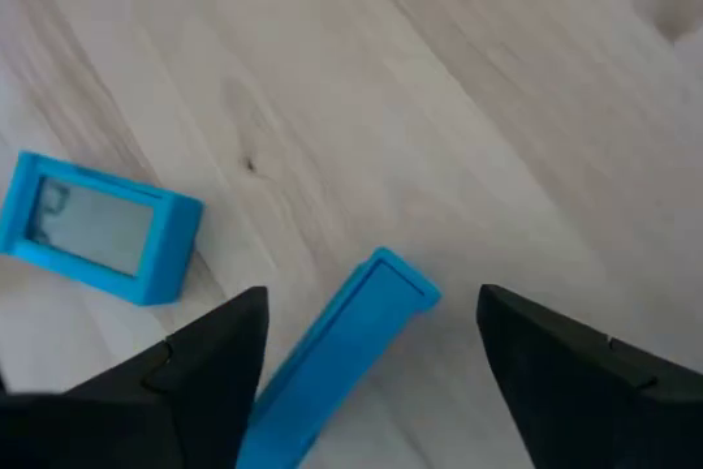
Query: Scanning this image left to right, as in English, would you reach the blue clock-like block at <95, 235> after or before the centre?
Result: Before.
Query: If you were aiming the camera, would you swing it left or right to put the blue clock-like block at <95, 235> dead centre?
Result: Left.
